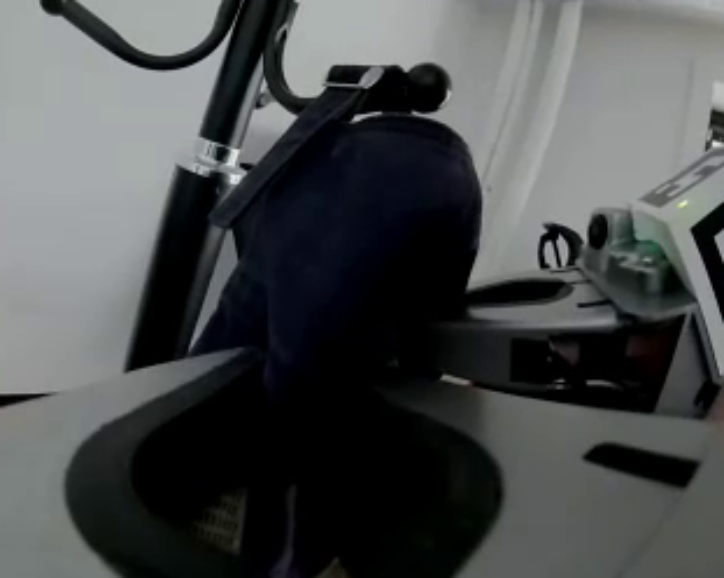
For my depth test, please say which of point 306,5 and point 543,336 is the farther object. Point 306,5
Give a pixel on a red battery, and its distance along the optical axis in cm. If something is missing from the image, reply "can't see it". can't see it
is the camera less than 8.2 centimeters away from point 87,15 No
